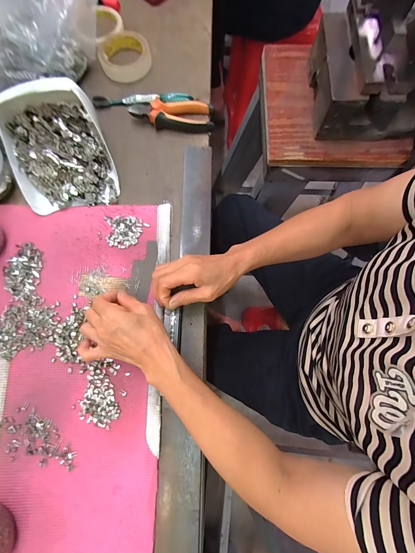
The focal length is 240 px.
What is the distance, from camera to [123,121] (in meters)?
0.498

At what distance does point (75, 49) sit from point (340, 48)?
18.97 inches

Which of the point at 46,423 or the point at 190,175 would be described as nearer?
the point at 46,423

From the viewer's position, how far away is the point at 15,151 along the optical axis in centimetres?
42.4

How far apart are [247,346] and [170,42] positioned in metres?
0.683

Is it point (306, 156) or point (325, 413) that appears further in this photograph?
point (306, 156)

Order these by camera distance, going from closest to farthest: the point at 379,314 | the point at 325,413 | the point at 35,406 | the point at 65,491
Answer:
the point at 379,314
the point at 65,491
the point at 35,406
the point at 325,413

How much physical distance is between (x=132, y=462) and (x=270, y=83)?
0.762m

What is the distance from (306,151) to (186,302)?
0.404m

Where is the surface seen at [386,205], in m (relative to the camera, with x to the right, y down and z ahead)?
(0.226, -0.086, 0.310)

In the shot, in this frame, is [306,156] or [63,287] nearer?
[63,287]

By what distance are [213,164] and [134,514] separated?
138.6 cm

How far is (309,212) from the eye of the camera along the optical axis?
39.0cm

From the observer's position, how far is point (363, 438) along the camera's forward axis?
22.1 cm

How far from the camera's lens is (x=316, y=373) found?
1.306 feet

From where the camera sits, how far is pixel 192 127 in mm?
481

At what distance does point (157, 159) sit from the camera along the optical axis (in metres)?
0.479

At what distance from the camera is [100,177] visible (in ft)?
1.449

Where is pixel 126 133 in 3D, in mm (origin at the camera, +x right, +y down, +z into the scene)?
(-148, -257, 488)

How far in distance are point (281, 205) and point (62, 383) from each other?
1.973ft

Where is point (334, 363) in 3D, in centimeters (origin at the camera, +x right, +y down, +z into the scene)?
(17.5, 12.1, 31.4)

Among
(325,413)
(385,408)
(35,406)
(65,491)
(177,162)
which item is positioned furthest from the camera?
(177,162)

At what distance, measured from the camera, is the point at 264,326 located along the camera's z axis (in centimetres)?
78.7
